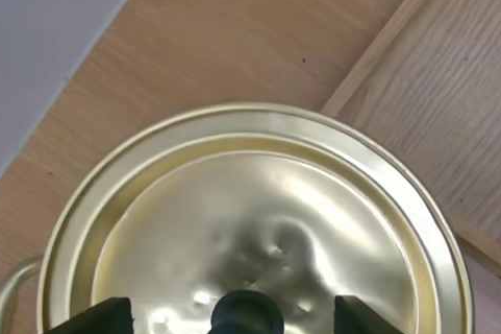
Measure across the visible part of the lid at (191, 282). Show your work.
Real size ~ 15.1 cm
Endpoints: (41, 282), (468, 282)
Size in pixels = 468 - 41 = 427 px
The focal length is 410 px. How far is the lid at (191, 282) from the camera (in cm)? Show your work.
Distance from the camera = focal length * real size / size in pixels = 410 * 15.1 / 427 = 14.5 cm
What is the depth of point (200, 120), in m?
0.138
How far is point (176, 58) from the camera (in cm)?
24.5
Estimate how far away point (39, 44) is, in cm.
25.5
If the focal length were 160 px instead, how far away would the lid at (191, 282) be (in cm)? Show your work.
Distance from the camera = focal length * real size / size in pixels = 160 * 15.1 / 427 = 5.7 cm
